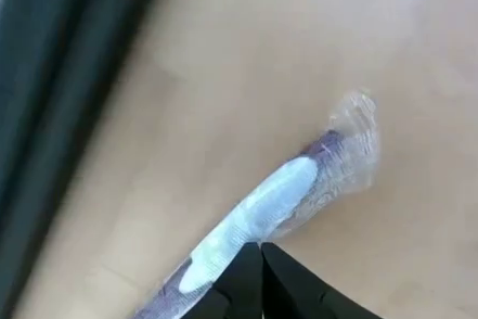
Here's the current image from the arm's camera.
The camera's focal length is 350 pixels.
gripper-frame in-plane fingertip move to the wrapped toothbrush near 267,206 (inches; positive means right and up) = (0.1, 0.5)
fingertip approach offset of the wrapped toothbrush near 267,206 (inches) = 0.3
